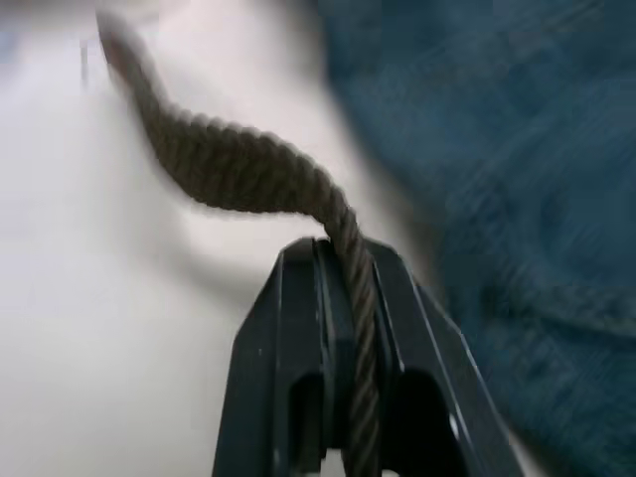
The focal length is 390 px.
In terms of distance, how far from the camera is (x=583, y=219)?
11.4cm

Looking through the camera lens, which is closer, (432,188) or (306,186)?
(306,186)

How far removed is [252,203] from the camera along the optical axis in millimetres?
87

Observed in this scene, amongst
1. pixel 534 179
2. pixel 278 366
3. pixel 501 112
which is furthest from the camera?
pixel 501 112

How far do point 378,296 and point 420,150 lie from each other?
9.6 centimetres

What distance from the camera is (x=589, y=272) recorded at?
0.106 meters

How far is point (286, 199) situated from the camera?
0.272ft

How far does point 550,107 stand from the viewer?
0.140 metres

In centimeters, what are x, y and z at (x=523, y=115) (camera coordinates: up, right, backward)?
(4.4, 7.5, -14.2)

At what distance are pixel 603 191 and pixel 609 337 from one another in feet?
0.152

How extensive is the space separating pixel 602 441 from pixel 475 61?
0.474 feet

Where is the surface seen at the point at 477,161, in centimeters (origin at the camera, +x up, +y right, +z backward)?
(2.6, 5.5, -13.4)

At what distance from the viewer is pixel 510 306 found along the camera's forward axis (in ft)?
0.337

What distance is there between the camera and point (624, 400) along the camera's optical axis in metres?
0.088

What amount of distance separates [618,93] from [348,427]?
147mm

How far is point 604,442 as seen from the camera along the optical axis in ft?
0.283

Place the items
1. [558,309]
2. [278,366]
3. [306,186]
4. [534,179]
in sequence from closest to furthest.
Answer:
[278,366], [306,186], [558,309], [534,179]

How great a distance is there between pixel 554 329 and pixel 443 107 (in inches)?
3.73

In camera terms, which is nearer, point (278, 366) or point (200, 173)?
point (278, 366)

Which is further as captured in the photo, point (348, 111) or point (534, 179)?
point (348, 111)

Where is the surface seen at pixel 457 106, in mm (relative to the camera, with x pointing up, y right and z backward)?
(51, 55, -154)

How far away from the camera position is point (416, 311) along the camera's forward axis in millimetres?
63
